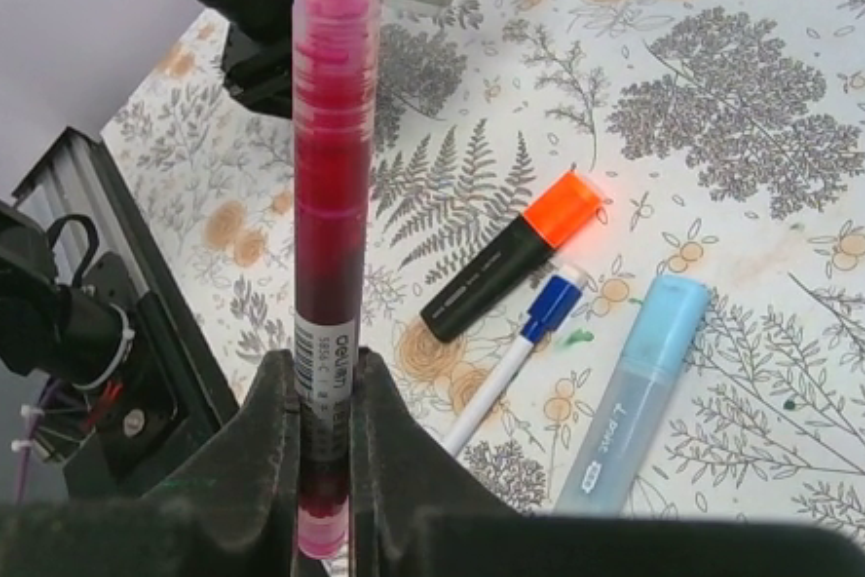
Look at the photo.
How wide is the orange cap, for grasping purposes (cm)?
2.4
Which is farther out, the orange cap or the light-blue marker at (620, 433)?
orange cap
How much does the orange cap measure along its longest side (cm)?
3.5
